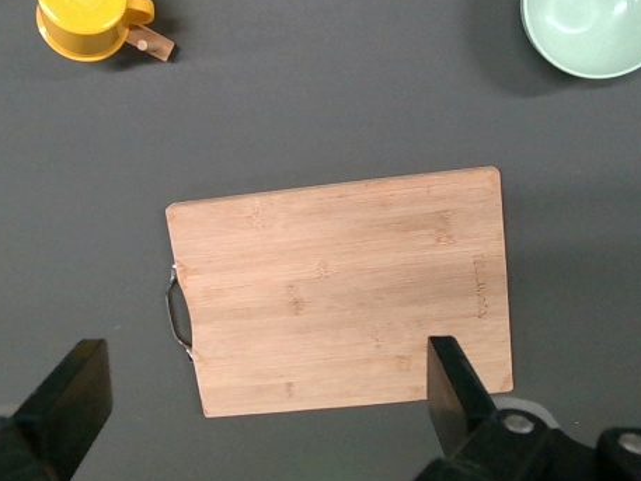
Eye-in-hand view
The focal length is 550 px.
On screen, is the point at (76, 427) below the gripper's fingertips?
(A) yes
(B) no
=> (A) yes
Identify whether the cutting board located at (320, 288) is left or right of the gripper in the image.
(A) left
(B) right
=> (B) right
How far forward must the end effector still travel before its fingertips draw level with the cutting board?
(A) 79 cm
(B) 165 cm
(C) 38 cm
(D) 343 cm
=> (C) 38 cm
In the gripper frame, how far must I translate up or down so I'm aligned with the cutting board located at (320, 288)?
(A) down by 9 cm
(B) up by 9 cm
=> (A) down by 9 cm
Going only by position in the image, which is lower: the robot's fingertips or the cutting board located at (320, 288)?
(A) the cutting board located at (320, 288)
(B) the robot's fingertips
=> (B) the robot's fingertips
